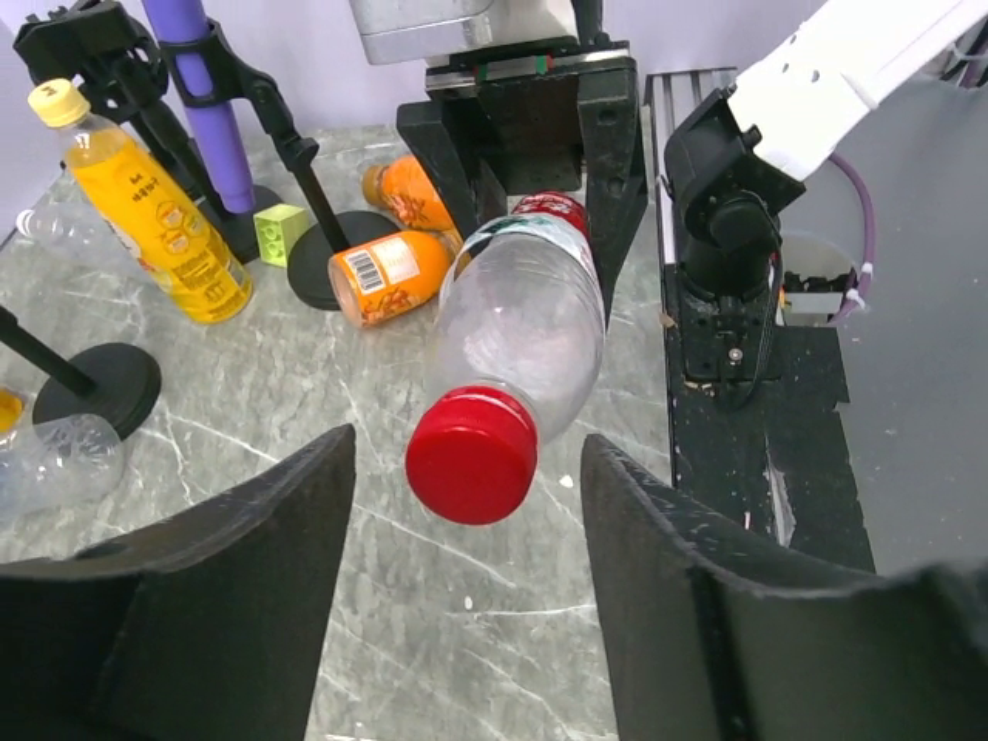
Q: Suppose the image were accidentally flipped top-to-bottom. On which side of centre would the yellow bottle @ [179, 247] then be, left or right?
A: left
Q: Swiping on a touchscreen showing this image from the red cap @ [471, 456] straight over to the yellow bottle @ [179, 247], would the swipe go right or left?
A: left
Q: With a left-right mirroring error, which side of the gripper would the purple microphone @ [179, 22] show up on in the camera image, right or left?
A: right
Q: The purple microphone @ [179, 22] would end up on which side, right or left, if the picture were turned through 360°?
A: left
